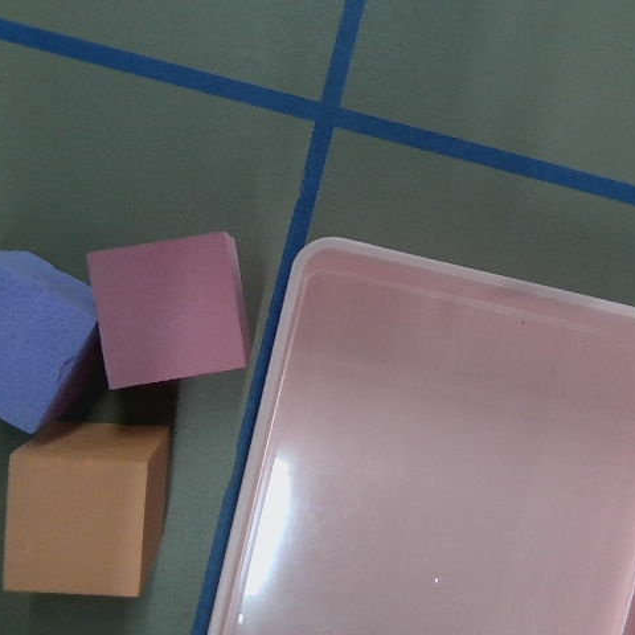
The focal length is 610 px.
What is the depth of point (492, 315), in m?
0.332
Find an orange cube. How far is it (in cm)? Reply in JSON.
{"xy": [87, 482], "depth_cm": 26.6}
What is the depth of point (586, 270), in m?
0.334
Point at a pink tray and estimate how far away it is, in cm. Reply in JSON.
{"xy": [487, 455], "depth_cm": 33.9}
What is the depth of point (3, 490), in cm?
32.7
